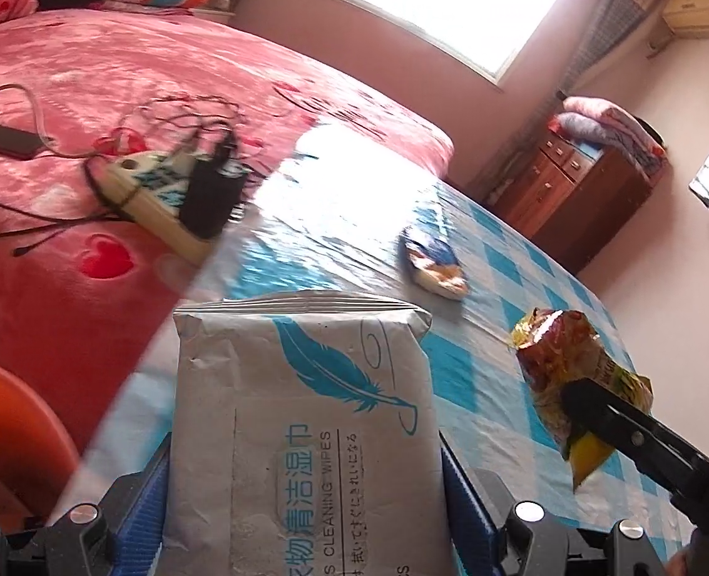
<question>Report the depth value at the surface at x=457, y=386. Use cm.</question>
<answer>23.9 centimetres</answer>
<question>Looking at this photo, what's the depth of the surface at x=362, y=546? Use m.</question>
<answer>0.078 metres</answer>
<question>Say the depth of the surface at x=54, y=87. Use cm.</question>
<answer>47.9 centimetres</answer>
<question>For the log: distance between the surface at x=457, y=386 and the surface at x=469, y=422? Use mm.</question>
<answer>27 millimetres</answer>
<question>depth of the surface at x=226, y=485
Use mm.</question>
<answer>84 millimetres</answer>
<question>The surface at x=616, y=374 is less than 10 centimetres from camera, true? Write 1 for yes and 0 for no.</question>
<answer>0</answer>
